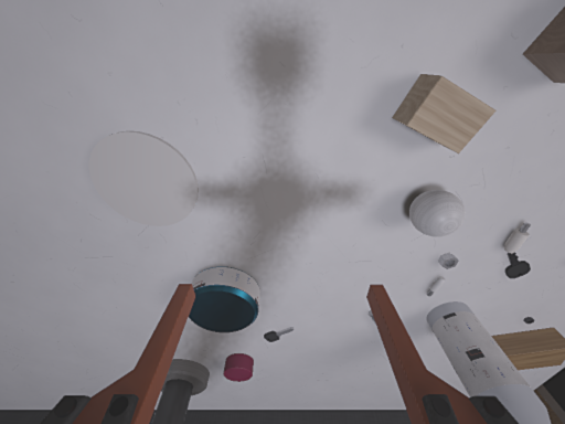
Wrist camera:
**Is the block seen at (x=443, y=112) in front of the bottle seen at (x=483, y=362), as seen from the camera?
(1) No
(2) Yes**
(2)

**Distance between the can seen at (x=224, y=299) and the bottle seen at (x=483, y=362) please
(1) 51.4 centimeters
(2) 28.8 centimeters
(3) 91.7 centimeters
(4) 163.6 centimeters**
(2)

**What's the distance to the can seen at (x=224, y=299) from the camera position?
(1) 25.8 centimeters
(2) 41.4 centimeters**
(1)

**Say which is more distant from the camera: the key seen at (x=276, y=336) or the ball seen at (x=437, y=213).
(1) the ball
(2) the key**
(2)

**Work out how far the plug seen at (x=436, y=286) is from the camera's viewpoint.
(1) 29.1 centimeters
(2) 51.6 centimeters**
(1)

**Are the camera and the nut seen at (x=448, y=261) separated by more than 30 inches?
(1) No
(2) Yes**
(1)

